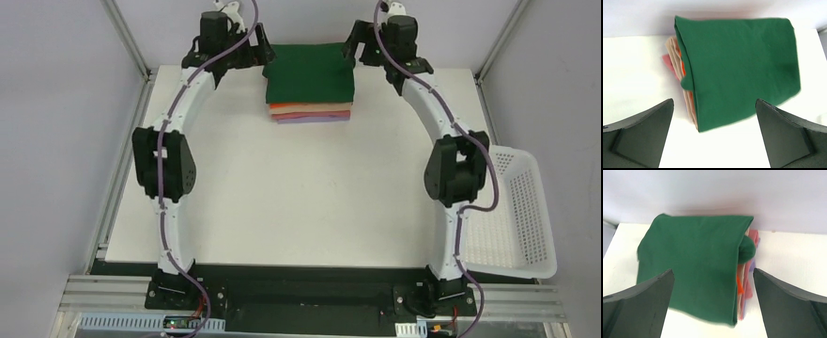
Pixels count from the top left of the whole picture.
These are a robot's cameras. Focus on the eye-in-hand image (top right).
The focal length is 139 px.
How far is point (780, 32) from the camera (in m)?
0.327
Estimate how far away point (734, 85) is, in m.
0.269
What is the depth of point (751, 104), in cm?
28.3
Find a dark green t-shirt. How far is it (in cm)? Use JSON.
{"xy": [739, 69], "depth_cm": 27.6}
